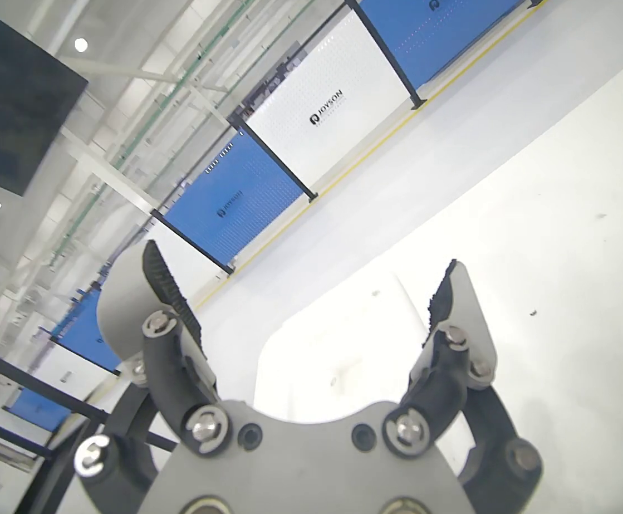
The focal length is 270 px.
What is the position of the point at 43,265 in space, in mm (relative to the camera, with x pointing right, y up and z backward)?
(-4583, -160, -4289)

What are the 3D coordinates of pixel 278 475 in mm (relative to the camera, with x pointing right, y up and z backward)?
(-7, -44, -52)

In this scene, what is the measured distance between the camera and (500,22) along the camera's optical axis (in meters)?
2.321

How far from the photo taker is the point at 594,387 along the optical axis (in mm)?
184

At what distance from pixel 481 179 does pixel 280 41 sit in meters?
4.104

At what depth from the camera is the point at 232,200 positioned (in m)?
2.927

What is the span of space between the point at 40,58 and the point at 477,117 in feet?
11.859

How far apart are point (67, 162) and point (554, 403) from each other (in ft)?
17.124

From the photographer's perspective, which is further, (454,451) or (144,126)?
(144,126)

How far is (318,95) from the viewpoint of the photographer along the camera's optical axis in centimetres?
249.0

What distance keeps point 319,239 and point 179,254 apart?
6.466 ft

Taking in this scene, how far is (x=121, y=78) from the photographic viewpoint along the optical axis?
12.502 ft

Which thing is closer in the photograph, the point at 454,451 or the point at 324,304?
the point at 454,451

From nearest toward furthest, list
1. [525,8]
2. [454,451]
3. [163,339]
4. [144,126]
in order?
[163,339]
[454,451]
[525,8]
[144,126]

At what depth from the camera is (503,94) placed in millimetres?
1676

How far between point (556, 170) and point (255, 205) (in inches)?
112.40

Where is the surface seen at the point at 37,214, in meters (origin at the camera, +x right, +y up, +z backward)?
(-4.288, 0.653, -3.868)

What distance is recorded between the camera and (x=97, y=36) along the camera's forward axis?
332.7cm

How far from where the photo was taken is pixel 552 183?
32.3 cm

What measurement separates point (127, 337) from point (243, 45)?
5.338 meters

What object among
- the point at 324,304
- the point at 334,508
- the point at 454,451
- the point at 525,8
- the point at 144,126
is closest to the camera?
the point at 334,508

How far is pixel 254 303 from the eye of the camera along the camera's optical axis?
2.355 metres

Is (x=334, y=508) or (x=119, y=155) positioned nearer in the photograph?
(x=334, y=508)
